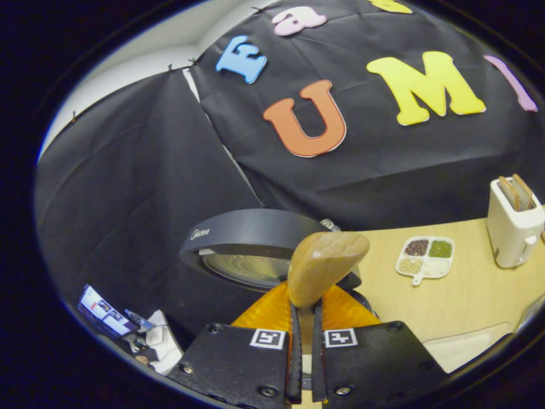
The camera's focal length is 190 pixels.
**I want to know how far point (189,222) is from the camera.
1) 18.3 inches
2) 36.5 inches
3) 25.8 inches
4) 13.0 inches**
2

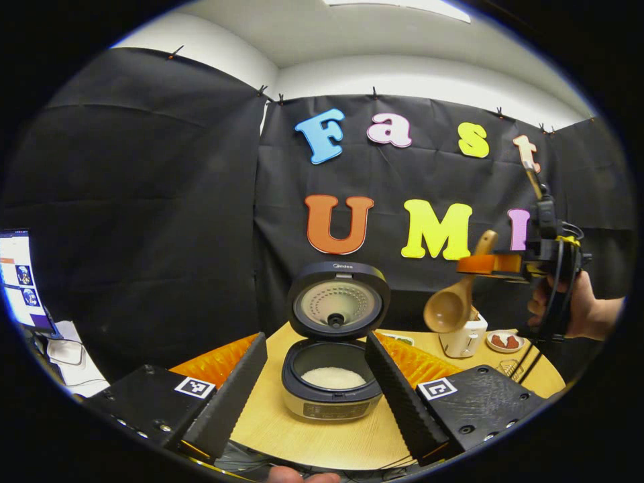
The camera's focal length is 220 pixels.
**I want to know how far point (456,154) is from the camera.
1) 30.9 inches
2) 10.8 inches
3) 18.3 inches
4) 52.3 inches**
1

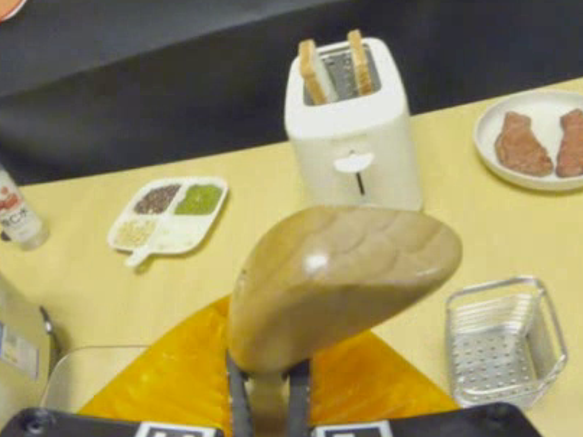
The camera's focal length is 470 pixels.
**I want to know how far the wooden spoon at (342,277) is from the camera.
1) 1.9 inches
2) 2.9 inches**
2

